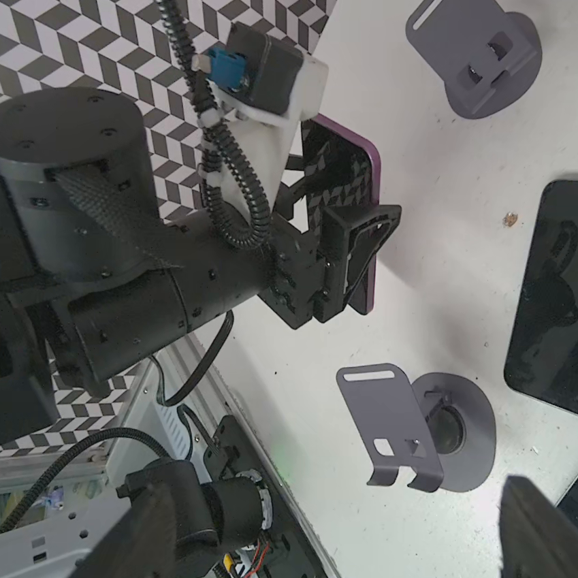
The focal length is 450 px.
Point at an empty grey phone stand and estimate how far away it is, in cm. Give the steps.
Position in the image: (468, 44)
Opposite edges: (419, 4), (524, 93)
Apparent span = √((524 − 419)² + (93 − 4)²) = 138 px
Real span ≈ 11.2 cm
Distance = focal length × real span ÷ apparent span = 450 × 11.2 ÷ 138 = 36.5 cm
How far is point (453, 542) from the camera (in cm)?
34.5
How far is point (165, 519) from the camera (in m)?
0.09
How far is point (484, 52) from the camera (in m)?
0.34
